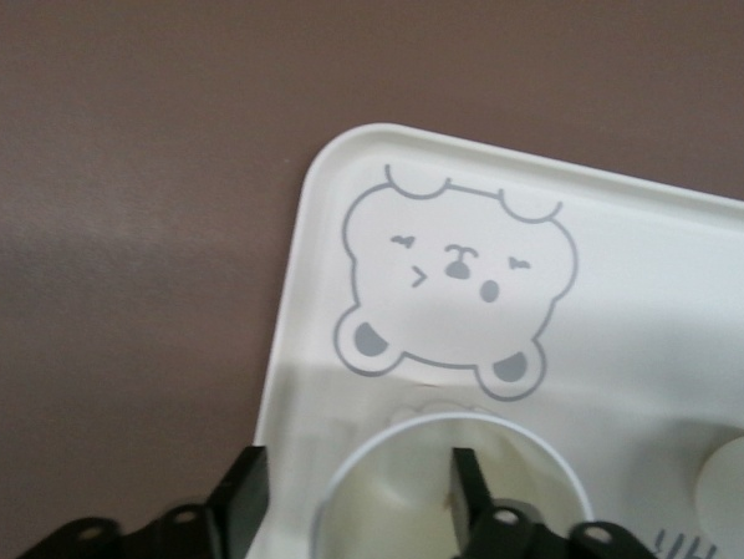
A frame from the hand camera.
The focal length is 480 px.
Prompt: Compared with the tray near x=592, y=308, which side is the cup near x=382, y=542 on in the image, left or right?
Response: left

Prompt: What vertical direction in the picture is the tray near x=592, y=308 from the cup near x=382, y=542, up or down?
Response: up

